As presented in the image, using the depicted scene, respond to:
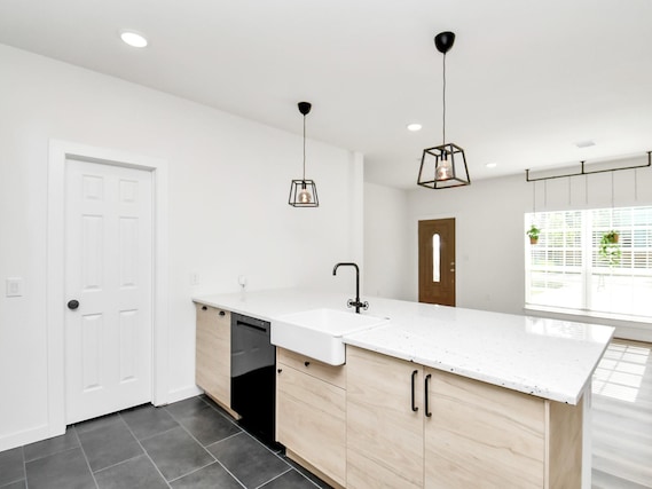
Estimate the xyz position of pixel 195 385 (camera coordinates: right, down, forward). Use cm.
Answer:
(-114, 124, 309)

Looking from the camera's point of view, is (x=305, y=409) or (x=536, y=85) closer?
(x=305, y=409)

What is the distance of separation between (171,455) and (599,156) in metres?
5.96

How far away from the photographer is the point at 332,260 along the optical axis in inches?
171

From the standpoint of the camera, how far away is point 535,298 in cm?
583

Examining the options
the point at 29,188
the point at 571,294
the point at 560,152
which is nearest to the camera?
the point at 29,188

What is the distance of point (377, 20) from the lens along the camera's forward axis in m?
1.97

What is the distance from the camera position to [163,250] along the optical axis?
9.60 ft

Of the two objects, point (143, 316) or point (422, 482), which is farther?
point (143, 316)

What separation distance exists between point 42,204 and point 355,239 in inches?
125

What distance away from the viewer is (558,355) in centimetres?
137

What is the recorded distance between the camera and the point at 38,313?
95.2 inches

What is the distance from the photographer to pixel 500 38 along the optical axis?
2098 millimetres

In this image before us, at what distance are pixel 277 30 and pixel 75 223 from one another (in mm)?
1971

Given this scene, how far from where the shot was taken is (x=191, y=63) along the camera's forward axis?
8.20 ft

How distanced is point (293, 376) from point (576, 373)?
54.8 inches

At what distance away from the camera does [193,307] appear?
3108 mm

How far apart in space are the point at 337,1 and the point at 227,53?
888 millimetres

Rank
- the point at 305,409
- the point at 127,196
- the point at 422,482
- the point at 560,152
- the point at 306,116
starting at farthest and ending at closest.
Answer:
the point at 560,152
the point at 306,116
the point at 127,196
the point at 305,409
the point at 422,482

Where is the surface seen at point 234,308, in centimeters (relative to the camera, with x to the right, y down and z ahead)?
(-65, 46, 251)

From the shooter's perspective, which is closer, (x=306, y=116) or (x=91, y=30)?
(x=91, y=30)

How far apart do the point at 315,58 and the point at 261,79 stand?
1.71 feet

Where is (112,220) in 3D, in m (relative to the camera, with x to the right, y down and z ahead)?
(-1.65, -0.19, 2.77)
